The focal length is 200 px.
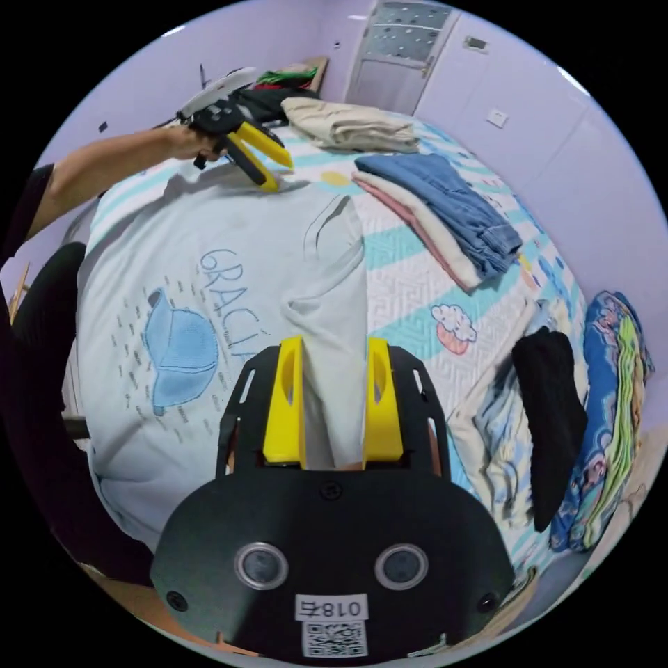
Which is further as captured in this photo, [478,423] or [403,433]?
[478,423]

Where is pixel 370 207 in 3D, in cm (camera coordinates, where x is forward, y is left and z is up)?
(29.7, -6.1, 23.6)

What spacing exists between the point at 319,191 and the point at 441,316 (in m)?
0.283

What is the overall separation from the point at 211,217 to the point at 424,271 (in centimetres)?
34.0

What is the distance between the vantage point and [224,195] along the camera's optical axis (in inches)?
9.74

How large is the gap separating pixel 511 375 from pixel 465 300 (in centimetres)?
13.3

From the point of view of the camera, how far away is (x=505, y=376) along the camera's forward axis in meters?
0.216

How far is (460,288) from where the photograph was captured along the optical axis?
274 mm

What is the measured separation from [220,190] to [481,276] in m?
0.471

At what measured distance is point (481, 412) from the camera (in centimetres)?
19.4

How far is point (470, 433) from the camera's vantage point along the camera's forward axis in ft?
0.626

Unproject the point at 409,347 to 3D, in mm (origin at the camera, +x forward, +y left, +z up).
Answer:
(231, -90, -8)

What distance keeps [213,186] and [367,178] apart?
0.920ft

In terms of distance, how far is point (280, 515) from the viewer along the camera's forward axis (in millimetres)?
38

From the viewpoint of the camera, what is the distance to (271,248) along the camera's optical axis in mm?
234

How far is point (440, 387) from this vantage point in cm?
22.4

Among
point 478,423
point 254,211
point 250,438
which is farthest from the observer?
point 254,211

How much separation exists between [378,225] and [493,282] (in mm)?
245

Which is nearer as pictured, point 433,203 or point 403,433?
point 403,433

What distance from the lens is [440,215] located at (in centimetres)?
25.5

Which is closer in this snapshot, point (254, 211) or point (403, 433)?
point (403, 433)

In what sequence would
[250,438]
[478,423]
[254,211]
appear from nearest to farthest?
[250,438] < [478,423] < [254,211]

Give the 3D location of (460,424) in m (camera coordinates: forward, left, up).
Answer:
(0.193, -0.148, -0.099)
